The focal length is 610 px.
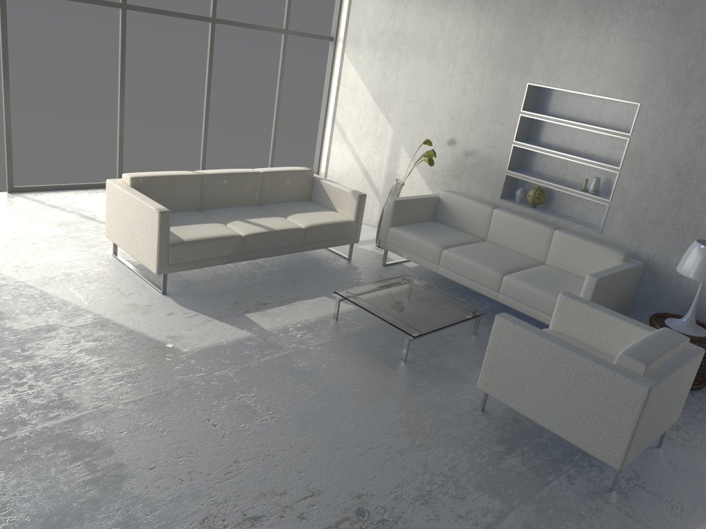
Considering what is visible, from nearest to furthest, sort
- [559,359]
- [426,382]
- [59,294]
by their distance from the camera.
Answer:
[559,359] → [426,382] → [59,294]

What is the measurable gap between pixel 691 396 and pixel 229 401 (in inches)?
114

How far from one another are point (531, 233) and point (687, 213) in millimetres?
1101

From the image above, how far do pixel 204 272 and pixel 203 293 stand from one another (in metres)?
0.39

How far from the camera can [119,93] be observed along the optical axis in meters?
5.97

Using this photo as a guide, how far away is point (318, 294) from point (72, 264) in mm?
1762

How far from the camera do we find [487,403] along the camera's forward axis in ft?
11.3

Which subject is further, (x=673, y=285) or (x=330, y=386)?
(x=673, y=285)

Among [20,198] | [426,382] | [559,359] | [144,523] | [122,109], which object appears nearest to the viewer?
[144,523]

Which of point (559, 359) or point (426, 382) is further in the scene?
point (426, 382)

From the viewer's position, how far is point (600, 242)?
179 inches

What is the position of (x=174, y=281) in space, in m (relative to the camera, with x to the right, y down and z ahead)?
(-1.26, 0.12, 4.34)

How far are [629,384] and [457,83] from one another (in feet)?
11.6

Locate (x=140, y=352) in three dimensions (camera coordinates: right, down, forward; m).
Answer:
(-1.18, 0.49, 3.39)

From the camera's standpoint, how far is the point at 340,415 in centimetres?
311

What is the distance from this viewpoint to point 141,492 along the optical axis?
2.42 metres

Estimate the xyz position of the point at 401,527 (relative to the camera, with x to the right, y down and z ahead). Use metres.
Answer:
(0.20, 1.06, 2.46)

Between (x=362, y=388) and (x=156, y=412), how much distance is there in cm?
109

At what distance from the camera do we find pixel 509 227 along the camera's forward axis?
501 centimetres

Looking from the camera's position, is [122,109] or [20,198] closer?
[20,198]

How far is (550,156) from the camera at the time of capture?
16.9ft

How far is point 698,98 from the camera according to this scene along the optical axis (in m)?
4.12

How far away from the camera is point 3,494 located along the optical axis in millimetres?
2298
